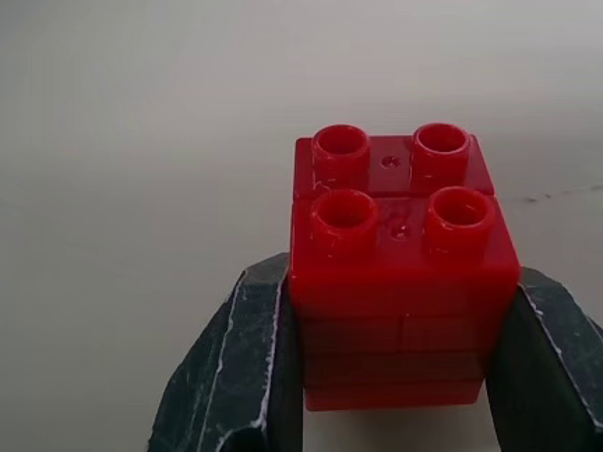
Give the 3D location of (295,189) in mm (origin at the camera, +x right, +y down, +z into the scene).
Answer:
(-1, -6, 87)

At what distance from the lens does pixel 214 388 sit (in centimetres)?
6.3

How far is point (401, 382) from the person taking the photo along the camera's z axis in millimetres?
87

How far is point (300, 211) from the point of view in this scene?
0.271ft

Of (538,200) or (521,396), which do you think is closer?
(521,396)

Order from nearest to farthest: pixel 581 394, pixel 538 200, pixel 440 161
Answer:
pixel 581 394, pixel 440 161, pixel 538 200

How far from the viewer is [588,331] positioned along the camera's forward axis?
0.215 feet

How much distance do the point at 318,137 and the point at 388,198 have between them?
0.015 metres

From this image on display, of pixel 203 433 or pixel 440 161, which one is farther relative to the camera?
pixel 440 161

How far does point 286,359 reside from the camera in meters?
0.068

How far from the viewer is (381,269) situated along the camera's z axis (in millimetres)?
72

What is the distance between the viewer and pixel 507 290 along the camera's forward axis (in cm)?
7.3

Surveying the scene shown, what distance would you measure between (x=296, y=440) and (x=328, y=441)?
0.93 inches

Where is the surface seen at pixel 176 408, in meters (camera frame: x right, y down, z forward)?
(-0.014, 0.020, 0.063)

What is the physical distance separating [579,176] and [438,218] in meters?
0.070

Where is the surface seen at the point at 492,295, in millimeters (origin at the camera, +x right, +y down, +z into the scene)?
(26, 9, 73)

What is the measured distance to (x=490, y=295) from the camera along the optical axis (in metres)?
0.073

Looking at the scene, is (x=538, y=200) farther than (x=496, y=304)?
Yes

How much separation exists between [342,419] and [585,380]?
0.046 m

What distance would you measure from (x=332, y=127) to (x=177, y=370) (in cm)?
4.4

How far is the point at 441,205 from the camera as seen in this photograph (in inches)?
2.99

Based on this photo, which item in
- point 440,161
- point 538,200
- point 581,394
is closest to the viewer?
point 581,394
